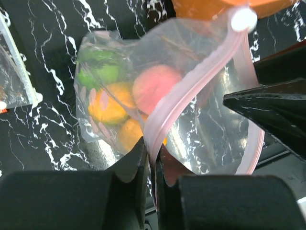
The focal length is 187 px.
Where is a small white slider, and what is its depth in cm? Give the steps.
Position in the image: (243, 19)
Opposite edges: (231, 20), (256, 20)
Apparent span = 256 - 231 = 25 px
Real span ≈ 1.8 cm
Depth = focal length × real span / apparent span = 187 × 1.8 / 25 = 13.5 cm
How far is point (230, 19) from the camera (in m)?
0.139
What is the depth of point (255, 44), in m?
0.412
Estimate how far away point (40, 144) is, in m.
0.378
